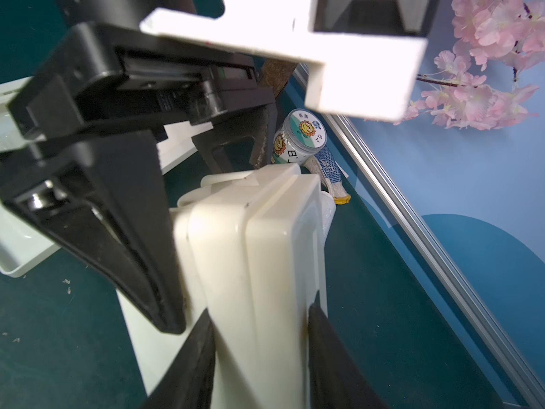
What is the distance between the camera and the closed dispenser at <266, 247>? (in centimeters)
7.5 cm
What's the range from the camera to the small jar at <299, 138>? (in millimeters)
390 mm
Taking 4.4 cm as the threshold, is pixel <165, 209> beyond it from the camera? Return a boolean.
True
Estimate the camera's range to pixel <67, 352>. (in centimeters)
22.0 cm
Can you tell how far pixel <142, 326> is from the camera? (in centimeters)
11.1 cm
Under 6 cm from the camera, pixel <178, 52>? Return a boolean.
False
